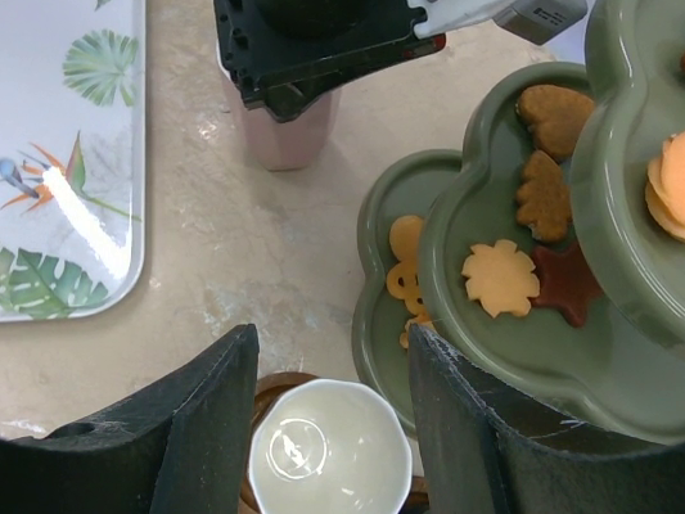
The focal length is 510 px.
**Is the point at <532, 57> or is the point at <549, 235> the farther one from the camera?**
point at <532, 57>

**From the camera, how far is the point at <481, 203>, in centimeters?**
29.6

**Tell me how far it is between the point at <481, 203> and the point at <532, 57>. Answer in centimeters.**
31.8

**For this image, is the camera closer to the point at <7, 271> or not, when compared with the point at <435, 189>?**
Yes

